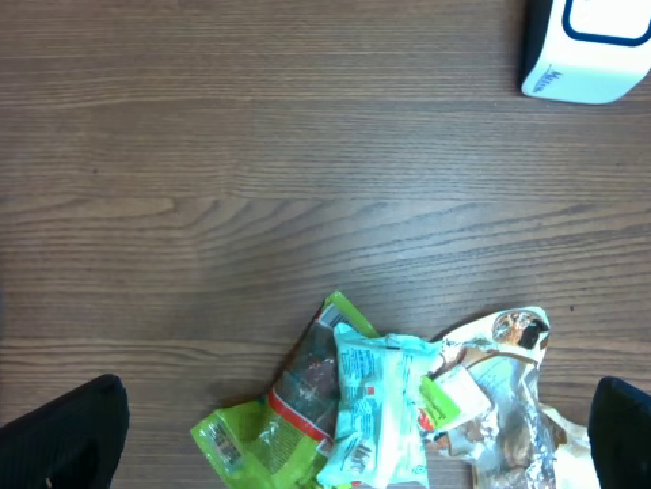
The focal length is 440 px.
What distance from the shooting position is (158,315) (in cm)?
39.3

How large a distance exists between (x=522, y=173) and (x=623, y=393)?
34.4 centimetres

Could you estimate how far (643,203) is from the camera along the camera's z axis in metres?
0.380

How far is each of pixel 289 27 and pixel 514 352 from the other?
0.344 m

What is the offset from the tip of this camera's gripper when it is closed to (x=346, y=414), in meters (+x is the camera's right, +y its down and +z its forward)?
(0.011, 0.092, 0.231)

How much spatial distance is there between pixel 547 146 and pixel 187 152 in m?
0.324

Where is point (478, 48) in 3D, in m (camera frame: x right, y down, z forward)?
(0.140, -0.180, 0.395)

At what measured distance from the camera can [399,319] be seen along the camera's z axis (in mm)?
384

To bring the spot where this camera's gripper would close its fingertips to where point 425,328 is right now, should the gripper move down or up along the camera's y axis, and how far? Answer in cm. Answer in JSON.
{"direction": "down", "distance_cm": 3.9}

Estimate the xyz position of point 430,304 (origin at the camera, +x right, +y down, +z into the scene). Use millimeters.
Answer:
(93, 53, 383)

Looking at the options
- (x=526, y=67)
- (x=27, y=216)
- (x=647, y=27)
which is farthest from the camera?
(x=27, y=216)

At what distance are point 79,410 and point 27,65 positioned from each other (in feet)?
1.453

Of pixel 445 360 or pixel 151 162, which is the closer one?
pixel 445 360

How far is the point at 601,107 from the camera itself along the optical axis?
1.267ft

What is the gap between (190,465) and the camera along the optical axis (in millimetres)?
385

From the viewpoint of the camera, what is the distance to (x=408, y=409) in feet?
1.023

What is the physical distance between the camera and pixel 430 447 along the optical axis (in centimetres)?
37.6

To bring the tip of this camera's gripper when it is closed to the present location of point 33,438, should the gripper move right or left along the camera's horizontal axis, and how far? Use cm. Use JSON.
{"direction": "left", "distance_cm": 5.1}

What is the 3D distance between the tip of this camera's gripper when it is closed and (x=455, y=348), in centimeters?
29.0

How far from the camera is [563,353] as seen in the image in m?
0.375

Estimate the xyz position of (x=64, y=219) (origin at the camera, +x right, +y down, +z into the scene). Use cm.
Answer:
(-23.0, -2.2, 40.2)

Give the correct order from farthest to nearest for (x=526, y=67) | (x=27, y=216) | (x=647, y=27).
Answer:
(x=27, y=216)
(x=526, y=67)
(x=647, y=27)

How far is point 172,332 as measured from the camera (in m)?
0.392

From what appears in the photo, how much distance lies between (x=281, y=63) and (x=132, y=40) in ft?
0.450

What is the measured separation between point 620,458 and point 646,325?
378 millimetres

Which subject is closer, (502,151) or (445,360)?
(445,360)

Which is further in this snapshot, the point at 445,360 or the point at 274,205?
the point at 274,205
